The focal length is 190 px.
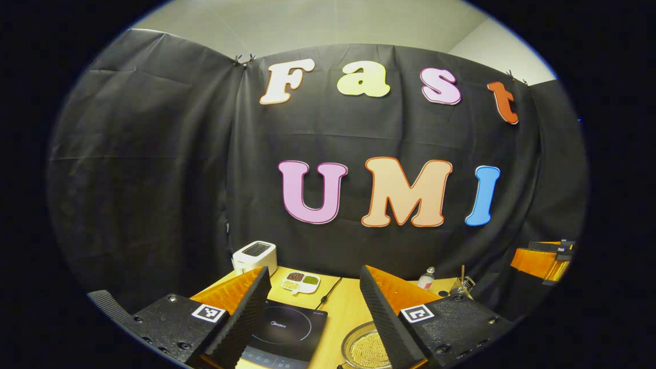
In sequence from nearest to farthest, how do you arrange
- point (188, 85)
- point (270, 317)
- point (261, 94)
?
point (270, 317) < point (188, 85) < point (261, 94)

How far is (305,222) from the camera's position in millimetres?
769

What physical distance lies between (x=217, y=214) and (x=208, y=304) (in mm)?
920

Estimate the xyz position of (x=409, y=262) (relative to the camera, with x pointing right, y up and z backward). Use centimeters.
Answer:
(35.6, -37.9, -67.0)

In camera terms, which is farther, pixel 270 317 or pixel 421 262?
pixel 421 262

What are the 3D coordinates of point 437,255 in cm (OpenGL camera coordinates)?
(47.9, -34.3, -63.7)

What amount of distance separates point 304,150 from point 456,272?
3.161ft

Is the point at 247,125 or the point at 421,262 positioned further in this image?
the point at 247,125

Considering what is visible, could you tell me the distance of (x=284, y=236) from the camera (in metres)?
0.806

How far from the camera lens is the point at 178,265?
55.3cm

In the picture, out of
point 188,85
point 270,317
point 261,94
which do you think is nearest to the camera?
point 270,317

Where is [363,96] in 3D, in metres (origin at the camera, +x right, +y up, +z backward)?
(0.148, 0.403, -0.660)

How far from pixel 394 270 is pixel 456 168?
0.544 metres

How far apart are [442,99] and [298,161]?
2.234ft

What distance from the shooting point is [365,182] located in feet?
2.212

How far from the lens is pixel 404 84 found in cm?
60.5

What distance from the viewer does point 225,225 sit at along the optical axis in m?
0.864

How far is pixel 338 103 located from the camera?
0.690 m

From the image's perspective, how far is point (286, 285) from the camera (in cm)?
65.4

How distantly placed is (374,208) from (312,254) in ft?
1.219

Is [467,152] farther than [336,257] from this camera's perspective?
No

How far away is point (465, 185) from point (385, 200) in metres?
0.347

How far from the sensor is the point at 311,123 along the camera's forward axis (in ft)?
2.385
